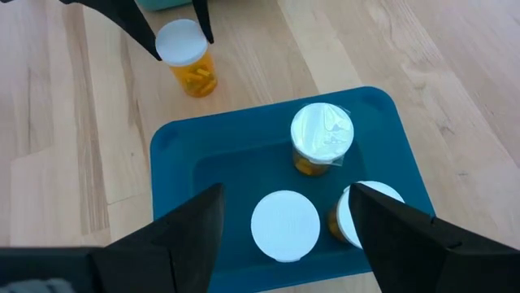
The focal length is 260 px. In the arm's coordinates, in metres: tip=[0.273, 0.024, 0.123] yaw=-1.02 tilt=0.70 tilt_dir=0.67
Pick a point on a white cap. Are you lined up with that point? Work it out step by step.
White cap: pixel (286, 218)
Where the gripper would land if lowered vertically: (286, 209)
Error right in the picture ≈ 0.000 m
Error up in the picture ≈ -0.006 m
Picture right, in the arm's axes = (cos(yaw), sin(yaw)) = (cos(-1.02), sin(-1.02)) = (0.523, -0.852)
Picture up, in the arm's axes = (-sin(yaw), cos(yaw)) = (0.852, 0.523)
Move = error right · picture right + error up · picture up = 0.000 · (0.523, -0.852) + (-0.006) · (0.852, 0.523) = (-0.005, -0.003) m
Goal = tip + move = (0.273, 0.024) + (-0.005, -0.003) = (0.268, 0.021) m
Length of the move = √((-0.005)² + (-0.003)²) = 0.006 m
Lined up (within 0.02 m)? 0.006 < 0.02, so yes
